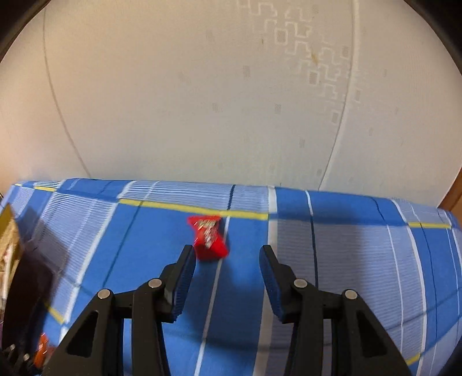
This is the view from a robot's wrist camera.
Question: What is the longest measurement of the small red snack packet? Give it in cm.
Answer: about 3.9 cm

Question: Range to the cloth? Give it in cm.
Answer: about 12.3 cm

